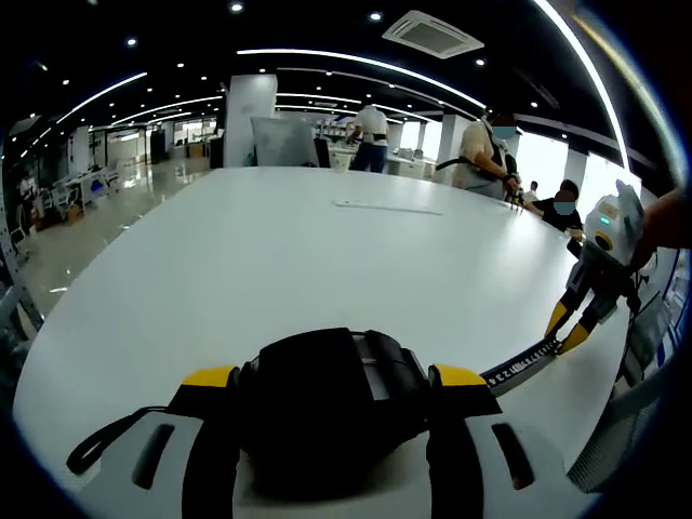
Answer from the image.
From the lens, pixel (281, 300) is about 0.223 meters away.
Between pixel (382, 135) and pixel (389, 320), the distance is 2.779 meters.
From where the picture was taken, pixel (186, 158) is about 4.055 meters away.
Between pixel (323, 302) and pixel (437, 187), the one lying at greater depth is pixel (437, 187).
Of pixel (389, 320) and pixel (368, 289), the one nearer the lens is pixel (389, 320).
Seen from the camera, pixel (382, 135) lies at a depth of 2.442 meters.
